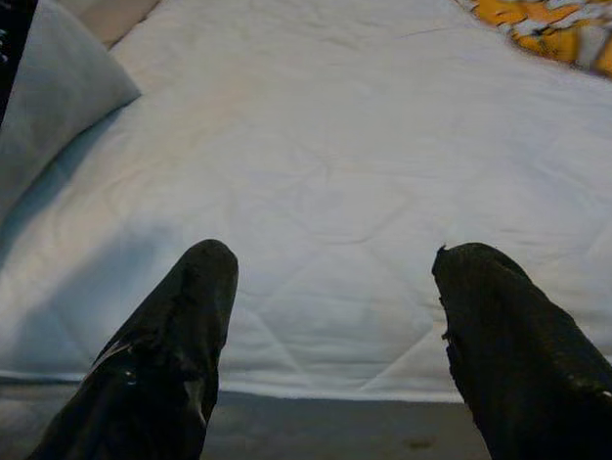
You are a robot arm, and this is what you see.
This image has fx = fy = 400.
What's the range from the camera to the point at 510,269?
82 mm.
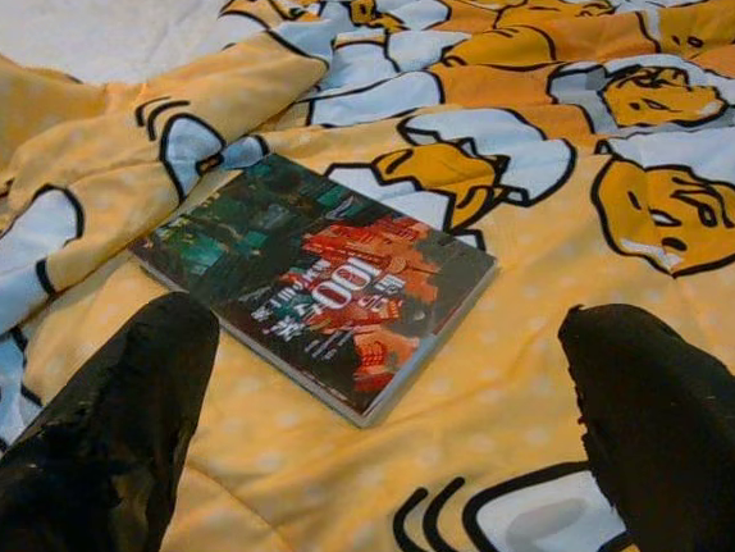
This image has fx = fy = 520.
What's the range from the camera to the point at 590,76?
524 mm.
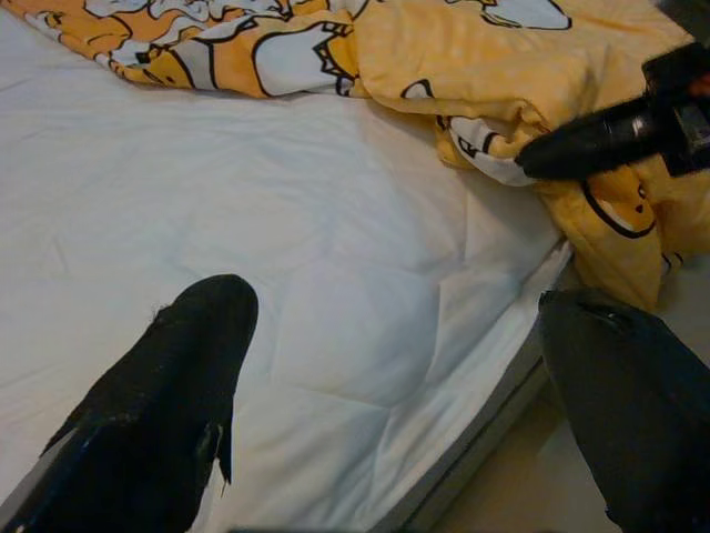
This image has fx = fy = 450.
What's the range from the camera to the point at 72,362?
302 mm.
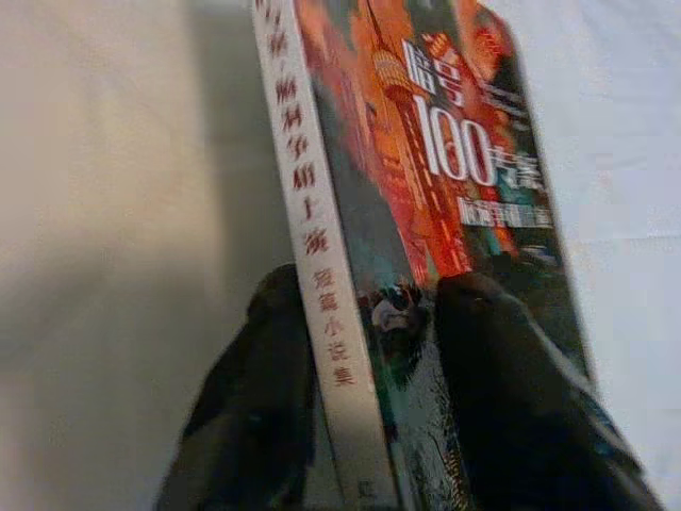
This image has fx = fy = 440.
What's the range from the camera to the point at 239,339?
71 mm.
